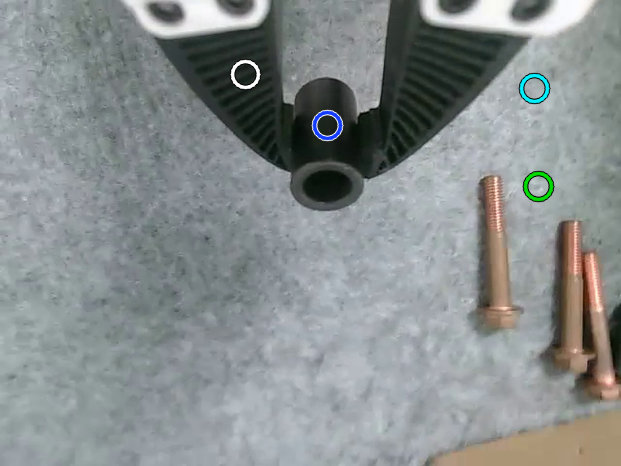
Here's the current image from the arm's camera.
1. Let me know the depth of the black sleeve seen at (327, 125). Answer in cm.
approximately 12 cm
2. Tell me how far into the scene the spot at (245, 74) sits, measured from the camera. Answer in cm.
approximately 9 cm
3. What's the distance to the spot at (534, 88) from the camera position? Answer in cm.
approximately 22 cm
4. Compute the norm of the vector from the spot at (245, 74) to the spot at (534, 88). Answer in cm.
approximately 19 cm
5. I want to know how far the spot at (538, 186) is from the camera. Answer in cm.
approximately 22 cm
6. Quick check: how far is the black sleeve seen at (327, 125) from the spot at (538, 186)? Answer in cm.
approximately 16 cm
